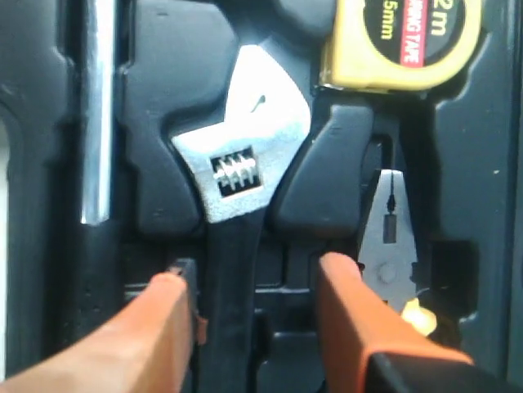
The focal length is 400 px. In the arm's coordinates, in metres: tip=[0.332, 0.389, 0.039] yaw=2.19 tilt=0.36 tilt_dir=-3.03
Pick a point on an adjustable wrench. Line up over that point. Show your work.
Adjustable wrench: at (241, 164)
Spot straight below the gripper: (243, 263)
Gap right in the image ≈ -0.001 m
Gap up in the image ≈ 0.036 m
Image right, in the arm's axes = (cos(yaw), sin(yaw)) = (cos(2.19), sin(2.19)) = (-0.580, 0.814)
Image up, in the arm's axes = (-sin(yaw), cos(yaw)) = (-0.814, -0.580)
Move = gap right * image right + gap up * image up = -0.001 * (-0.580, 0.814) + 0.036 * (-0.814, -0.580) = (-0.029, -0.022) m
Target = tip + move = (0.332, 0.389) + (-0.029, -0.022) = (0.303, 0.367) m
Length of the move = sqrt((-0.029)^2 + (-0.022)^2) = 0.036 m
Lined up before the move (within 0.02 m)? 0.036 >= 0.02, so no
